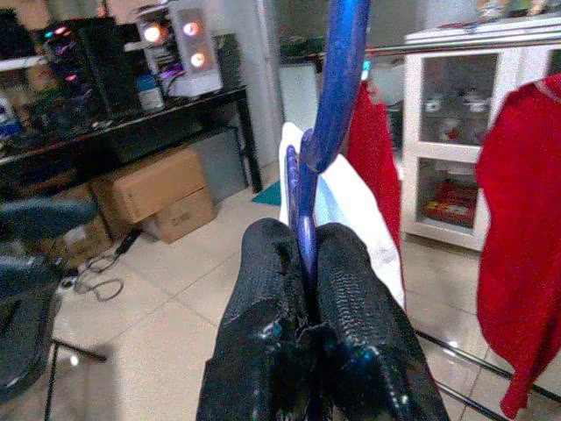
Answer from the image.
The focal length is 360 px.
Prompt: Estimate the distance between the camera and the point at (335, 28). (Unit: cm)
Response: 6.1 cm.

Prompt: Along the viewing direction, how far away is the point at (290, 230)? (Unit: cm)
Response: 8.9 cm.

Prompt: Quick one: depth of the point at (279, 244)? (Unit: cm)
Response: 8.0 cm.

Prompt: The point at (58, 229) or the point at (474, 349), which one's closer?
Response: The point at (58, 229).

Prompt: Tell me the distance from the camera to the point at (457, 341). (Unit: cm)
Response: 105.3 cm.

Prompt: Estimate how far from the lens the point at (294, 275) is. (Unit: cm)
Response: 7.2 cm.

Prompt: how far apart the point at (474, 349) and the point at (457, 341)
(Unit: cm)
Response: 4.8 cm.

